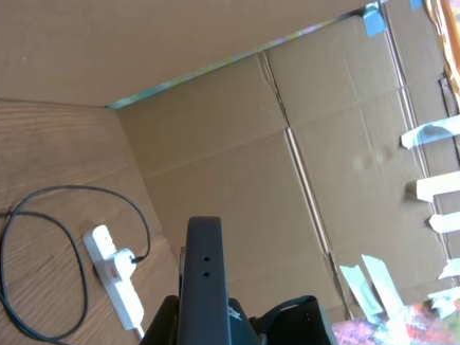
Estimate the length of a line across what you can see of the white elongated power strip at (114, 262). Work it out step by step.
Actual size: about 20.7 cm
Endpoints: (97, 226), (142, 319)
Size in the image = sqrt((142 - 97)^2 + (319 - 226)^2) = 103 px
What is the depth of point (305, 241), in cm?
98.3
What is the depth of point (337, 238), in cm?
96.8
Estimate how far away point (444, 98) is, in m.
0.860
